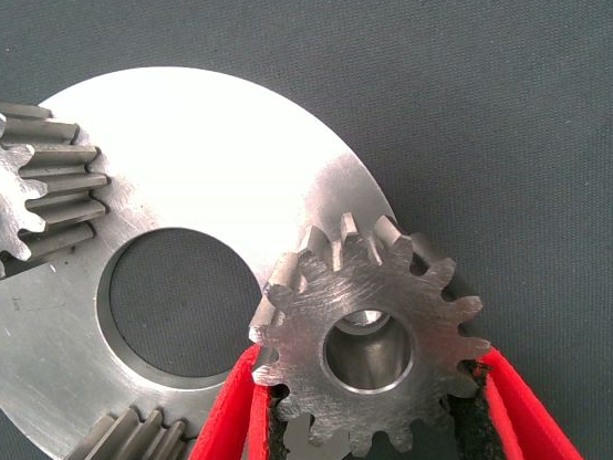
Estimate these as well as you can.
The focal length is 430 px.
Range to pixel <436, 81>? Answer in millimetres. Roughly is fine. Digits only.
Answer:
115
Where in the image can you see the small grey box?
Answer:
No small grey box visible
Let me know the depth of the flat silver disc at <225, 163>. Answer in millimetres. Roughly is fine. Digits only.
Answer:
115
